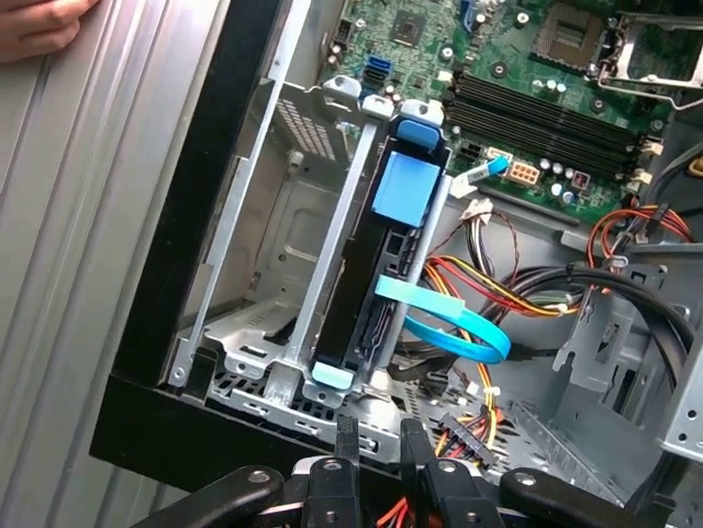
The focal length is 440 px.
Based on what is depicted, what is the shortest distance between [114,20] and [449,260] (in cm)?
31.7

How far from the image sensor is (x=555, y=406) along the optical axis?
0.332 m

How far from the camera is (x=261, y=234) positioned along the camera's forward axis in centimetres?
31.9

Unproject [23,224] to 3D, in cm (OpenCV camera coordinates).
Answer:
(-26.4, -3.6, 34.5)

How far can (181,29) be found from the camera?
13.22 inches

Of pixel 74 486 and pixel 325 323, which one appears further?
pixel 74 486

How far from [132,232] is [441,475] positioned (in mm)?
319

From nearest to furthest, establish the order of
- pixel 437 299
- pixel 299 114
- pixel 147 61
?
1. pixel 437 299
2. pixel 299 114
3. pixel 147 61

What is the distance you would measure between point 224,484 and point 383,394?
136 mm

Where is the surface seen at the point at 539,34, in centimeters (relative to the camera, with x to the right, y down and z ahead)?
(13.3, -16.7, 30.5)

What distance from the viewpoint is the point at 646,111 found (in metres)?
0.301

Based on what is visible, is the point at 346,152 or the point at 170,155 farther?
the point at 170,155

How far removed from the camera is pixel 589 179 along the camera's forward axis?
30.2 cm

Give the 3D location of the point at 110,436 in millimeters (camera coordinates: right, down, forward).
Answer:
(-95, 65, 169)

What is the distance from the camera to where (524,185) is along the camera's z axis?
311mm

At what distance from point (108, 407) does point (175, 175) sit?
94mm

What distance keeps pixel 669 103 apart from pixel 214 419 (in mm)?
349

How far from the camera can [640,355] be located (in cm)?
31.7

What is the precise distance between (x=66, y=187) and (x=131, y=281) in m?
0.090

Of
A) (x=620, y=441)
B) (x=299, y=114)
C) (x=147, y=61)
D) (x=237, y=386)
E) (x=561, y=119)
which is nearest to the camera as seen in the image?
(x=237, y=386)

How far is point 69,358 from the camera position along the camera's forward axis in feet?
1.149

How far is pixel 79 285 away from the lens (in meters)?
0.347

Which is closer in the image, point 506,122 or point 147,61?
point 506,122
